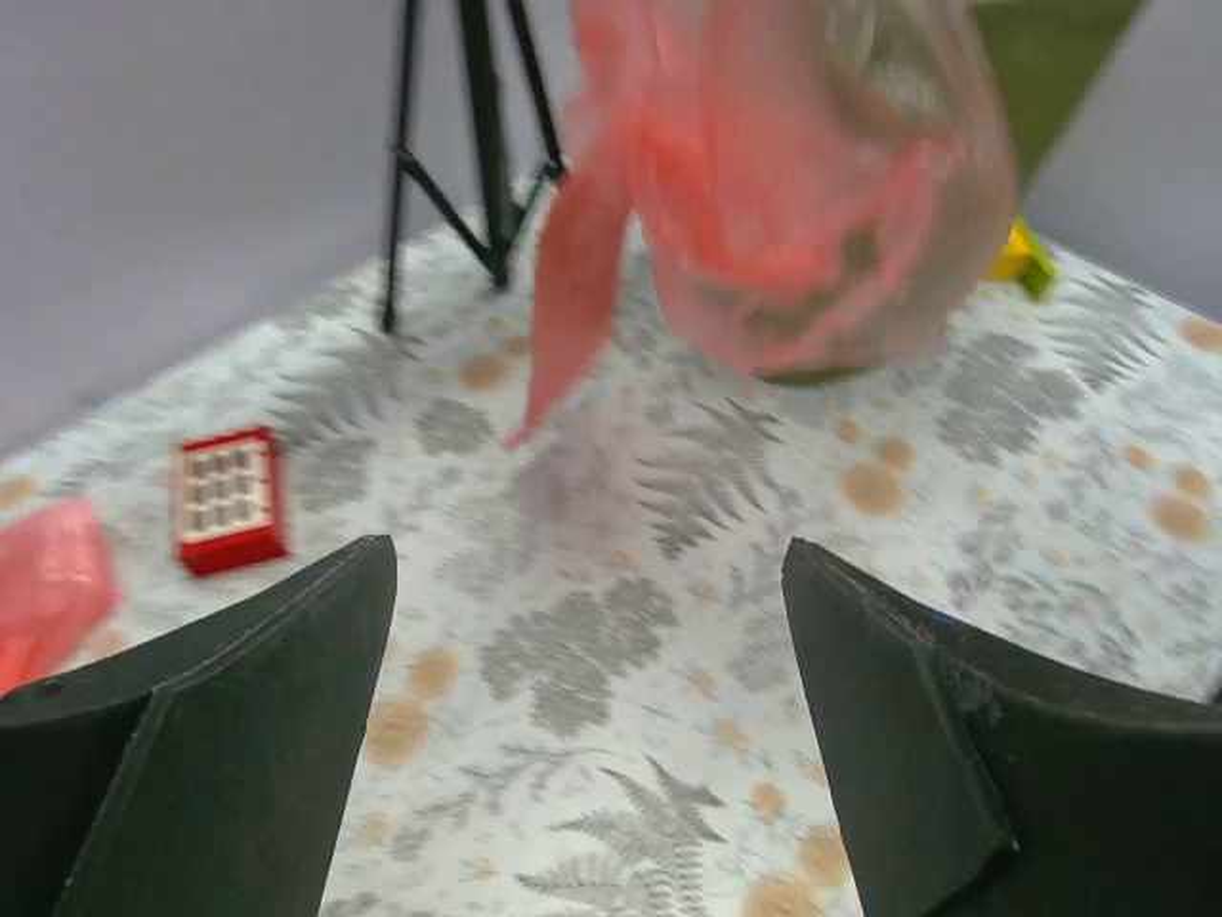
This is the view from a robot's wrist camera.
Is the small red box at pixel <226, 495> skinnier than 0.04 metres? No.
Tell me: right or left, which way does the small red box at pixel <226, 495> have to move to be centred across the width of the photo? Right.
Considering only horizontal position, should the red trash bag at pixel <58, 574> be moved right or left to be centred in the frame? Right.
